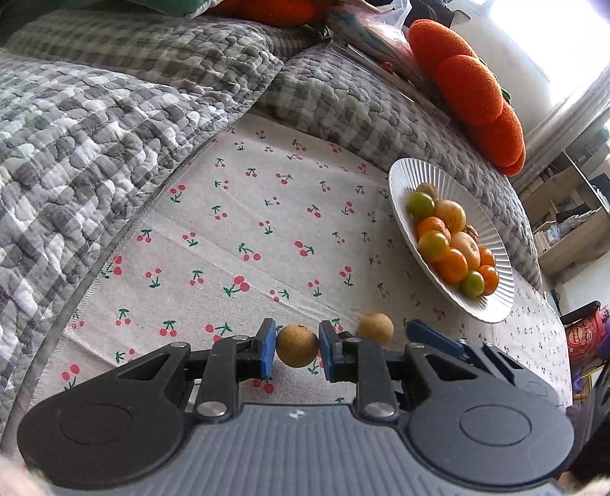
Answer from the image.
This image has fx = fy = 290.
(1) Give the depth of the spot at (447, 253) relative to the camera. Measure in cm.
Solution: About 23.2 cm
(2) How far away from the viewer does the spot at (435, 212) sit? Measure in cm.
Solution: About 27.4 cm
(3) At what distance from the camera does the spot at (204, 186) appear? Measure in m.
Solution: About 0.221 m
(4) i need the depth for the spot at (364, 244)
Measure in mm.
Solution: About 261 mm
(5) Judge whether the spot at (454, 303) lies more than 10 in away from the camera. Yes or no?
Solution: No
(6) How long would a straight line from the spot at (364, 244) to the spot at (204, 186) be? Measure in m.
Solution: About 0.152 m
